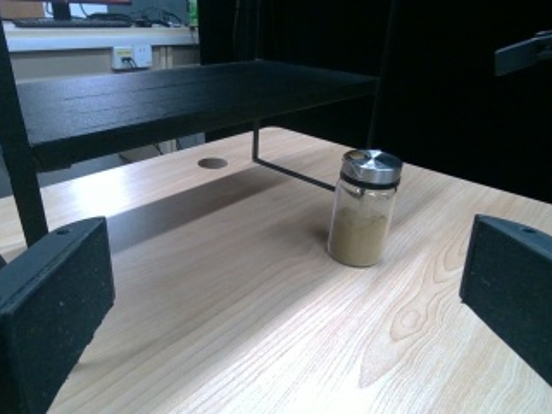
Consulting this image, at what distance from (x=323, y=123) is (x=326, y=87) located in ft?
3.29

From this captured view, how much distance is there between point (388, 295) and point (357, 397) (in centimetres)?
15.1

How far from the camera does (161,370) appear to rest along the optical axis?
32.2cm

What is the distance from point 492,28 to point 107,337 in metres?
1.28

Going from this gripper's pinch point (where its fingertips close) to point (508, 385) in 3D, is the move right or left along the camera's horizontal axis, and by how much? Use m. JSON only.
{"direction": "right", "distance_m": 0.202}

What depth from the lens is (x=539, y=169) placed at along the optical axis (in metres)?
1.15

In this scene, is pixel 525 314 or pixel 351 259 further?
pixel 351 259

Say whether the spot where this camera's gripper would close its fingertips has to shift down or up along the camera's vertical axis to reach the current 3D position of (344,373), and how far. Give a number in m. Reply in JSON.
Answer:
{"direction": "down", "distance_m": 0.142}

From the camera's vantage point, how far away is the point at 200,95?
40.2cm

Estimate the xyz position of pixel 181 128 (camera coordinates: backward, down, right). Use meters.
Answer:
(-0.327, -0.070, -0.084)

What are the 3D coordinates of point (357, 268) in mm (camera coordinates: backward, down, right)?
(-489, 78, 104)

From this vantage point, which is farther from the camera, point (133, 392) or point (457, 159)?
point (457, 159)

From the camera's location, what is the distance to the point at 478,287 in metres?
0.10

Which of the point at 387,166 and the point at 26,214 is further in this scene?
the point at 387,166

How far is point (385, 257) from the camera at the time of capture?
516 millimetres

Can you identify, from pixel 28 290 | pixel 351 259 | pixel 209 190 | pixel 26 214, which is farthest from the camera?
pixel 209 190

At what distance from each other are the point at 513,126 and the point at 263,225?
96.9cm

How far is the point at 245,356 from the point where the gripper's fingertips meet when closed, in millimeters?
269

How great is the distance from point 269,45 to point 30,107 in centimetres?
146.9

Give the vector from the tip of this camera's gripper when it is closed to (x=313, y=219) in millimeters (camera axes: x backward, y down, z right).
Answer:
(-479, 14, 56)

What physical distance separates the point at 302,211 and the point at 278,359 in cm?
30.5

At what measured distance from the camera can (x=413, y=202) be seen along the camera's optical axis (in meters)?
0.68

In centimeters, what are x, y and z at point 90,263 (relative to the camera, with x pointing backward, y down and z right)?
(-7.8, 1.2, -4.0)

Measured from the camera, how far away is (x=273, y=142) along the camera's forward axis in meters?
0.92

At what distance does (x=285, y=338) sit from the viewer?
1.213 feet

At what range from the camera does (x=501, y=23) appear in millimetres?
1116

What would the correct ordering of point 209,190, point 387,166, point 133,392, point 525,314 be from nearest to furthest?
1. point 525,314
2. point 133,392
3. point 387,166
4. point 209,190
